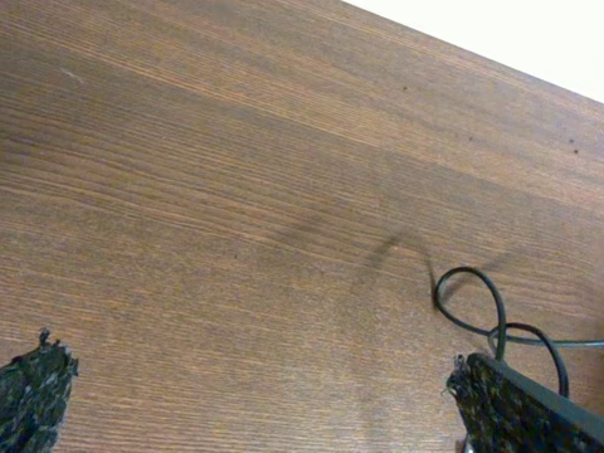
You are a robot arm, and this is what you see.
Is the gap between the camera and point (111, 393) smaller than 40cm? Yes
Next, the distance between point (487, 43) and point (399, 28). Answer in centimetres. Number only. 9
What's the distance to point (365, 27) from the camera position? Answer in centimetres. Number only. 38
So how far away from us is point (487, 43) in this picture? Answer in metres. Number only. 0.42
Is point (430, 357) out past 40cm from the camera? No
